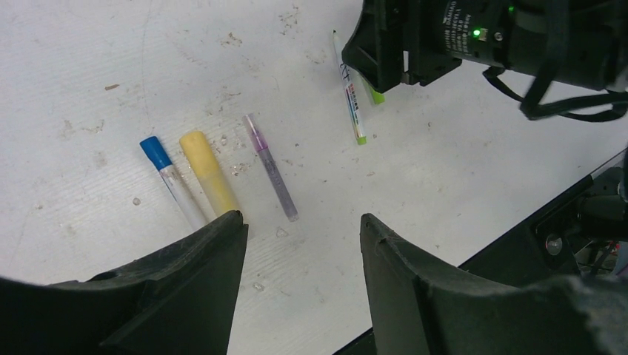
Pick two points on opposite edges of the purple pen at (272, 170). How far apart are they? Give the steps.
True size ≈ 12.0 cm
Endpoints: (246, 115), (295, 220)
Size in pixels = sqrt((295 - 246)^2 + (220 - 115)^2) = 116 px
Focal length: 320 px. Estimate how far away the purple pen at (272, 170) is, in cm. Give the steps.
Depth = focal length * true size / size in pixels = 320 * 12.0 / 116 = 33.1 cm
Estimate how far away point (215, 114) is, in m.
0.324
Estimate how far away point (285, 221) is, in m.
0.340
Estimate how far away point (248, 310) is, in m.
0.325
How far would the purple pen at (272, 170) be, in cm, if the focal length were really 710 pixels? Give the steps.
Depth = focal length * true size / size in pixels = 710 * 12.0 / 116 = 73.4 cm
